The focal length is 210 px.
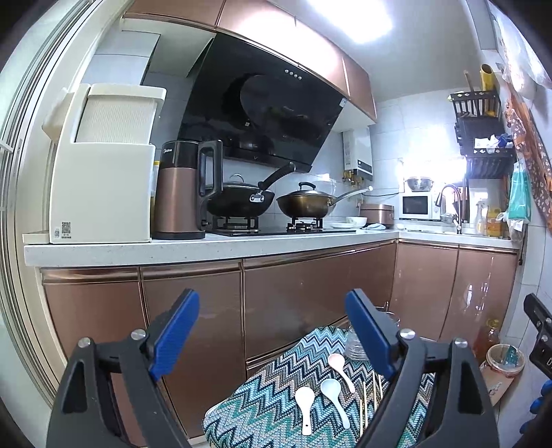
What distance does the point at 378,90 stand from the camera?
5.039ft

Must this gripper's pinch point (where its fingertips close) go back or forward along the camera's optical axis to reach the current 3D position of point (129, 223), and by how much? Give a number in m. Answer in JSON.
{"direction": "forward", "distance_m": 0.231}

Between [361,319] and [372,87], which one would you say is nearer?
[361,319]

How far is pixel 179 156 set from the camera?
1.538ft

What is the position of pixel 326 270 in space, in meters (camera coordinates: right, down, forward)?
(0.198, 0.144, 0.755)

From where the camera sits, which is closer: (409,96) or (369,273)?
(369,273)

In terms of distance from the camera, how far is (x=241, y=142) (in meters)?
1.017

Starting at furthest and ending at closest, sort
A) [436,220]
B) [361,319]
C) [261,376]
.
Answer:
[436,220]
[261,376]
[361,319]

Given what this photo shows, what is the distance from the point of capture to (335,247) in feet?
2.561

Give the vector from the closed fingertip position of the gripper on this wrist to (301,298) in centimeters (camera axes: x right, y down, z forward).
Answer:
(9.6, 19.0, 55.1)

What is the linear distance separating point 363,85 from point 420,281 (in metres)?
1.470

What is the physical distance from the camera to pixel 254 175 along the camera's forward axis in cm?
120.3

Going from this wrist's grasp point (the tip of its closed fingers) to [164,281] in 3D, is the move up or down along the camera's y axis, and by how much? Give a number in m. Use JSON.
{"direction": "down", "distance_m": 0.074}

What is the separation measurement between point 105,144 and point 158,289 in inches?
13.32

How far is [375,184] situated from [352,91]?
1.002 meters

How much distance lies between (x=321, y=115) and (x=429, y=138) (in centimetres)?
120.1

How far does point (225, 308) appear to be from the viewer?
0.505m

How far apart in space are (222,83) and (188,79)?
34.7cm

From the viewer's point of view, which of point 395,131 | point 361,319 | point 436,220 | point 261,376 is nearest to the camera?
point 361,319

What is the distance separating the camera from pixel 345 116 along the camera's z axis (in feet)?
4.364

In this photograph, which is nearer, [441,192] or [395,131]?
[441,192]

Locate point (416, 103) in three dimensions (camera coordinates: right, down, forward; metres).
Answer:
(1.386, -1.235, 1.398)

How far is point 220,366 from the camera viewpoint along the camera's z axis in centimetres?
49.6

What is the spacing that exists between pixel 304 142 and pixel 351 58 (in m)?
0.891

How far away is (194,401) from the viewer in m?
0.430

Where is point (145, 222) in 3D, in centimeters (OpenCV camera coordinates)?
(-26.7, -2.0, 38.3)

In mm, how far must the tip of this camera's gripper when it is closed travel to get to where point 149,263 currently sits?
362
